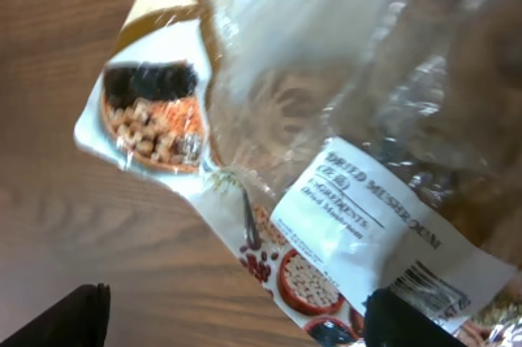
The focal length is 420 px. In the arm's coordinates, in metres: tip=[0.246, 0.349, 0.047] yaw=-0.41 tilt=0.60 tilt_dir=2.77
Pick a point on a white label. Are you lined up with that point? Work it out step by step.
White label: at (353, 218)
Going straight down, the gripper lands at: (287, 254)
Error right in the image ≈ 0.015 m
Error up in the image ≈ 0.016 m
Image right, in the arm's axes = (cos(yaw), sin(yaw)) = (cos(-0.41), sin(-0.41)) = (0.917, -0.399)
Image up, in the arm's axes = (-sin(yaw), cos(yaw)) = (0.399, 0.917)
Move = error right * image right + error up * image up = 0.015 * (0.917, -0.399) + 0.016 * (0.399, 0.917) = (0.020, 0.009) m
Target = tip + move = (0.246, 0.349) + (0.020, 0.009) = (0.266, 0.358) m
Distance to move = sqrt(0.020^2 + 0.009^2) = 0.022 m
Lined up (within 0.02 m)? 0.022 >= 0.02, so no
